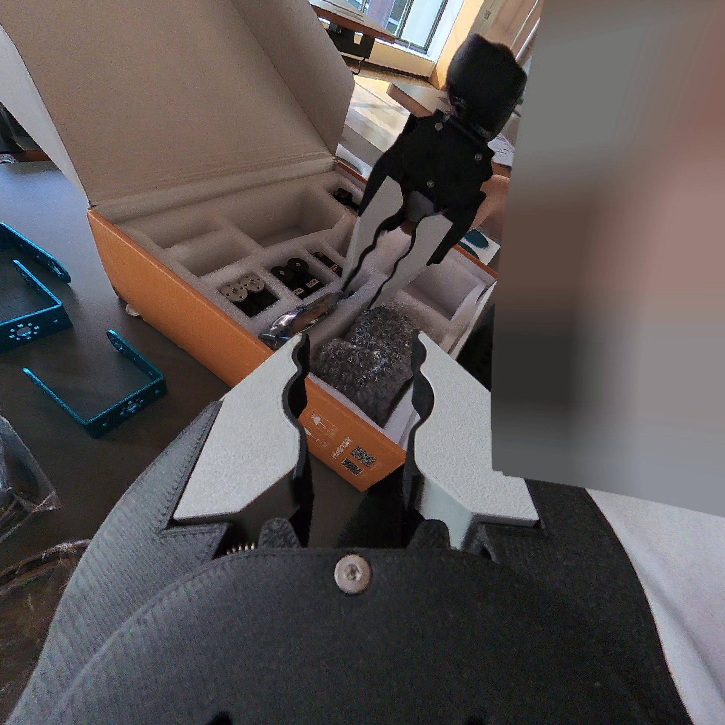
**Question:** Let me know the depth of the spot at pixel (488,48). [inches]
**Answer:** 6.4

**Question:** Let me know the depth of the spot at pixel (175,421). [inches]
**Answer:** 9.4

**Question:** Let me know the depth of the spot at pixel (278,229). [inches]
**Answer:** 15.3

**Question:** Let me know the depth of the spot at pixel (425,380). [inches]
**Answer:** 4.0

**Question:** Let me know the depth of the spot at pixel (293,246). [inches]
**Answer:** 12.0

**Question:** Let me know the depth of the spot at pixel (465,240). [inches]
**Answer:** 26.0

